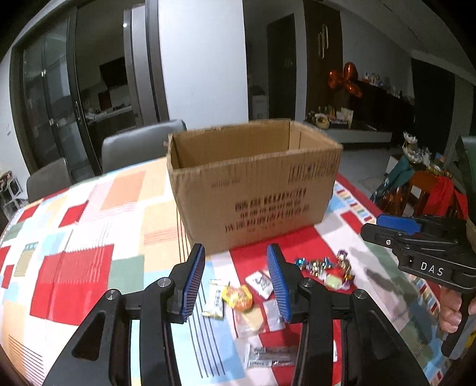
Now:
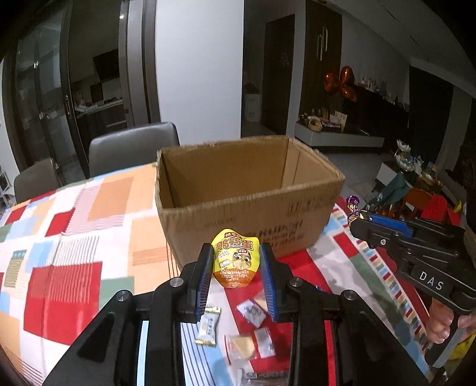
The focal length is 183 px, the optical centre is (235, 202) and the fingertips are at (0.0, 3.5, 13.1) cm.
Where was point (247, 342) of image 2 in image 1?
[255, 314]
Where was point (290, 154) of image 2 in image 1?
[292, 136]
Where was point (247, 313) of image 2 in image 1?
[256, 284]
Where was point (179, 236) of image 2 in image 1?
[188, 198]
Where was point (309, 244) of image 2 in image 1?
[316, 220]
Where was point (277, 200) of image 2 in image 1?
[277, 163]
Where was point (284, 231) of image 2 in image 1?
[289, 199]
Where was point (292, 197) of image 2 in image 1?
[292, 161]
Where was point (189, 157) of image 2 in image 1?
[198, 139]
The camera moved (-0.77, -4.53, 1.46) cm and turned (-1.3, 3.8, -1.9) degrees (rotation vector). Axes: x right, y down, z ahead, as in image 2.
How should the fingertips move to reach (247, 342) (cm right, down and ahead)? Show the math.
Same point in image 1: (255, 314)
Lens distortion: too large to triangulate
Depth ≈ 18.1 cm
Right of the camera ≈ 1.4 cm
Down from the camera ≈ 17.7 cm
From the fingertips = (right, down, depth) - fingertips = (1.4, 17.7, 18.1) - (0.0, 3.5, 13.1) = (1.4, 14.2, 5.0) cm
Between the fingers? no
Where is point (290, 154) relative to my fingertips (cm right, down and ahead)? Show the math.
Same point in image 1: (292, 136)
Lens distortion: too large to triangulate
Depth ≈ 32.1 cm
Right of the camera ≈ 10.1 cm
Down from the camera ≈ -8.8 cm
From the fingertips = (right, down, depth) - fingertips = (10.1, -8.8, 32.1) - (0.0, 3.5, 13.1) = (10.1, -12.3, 19.0) cm
Between the fingers? no
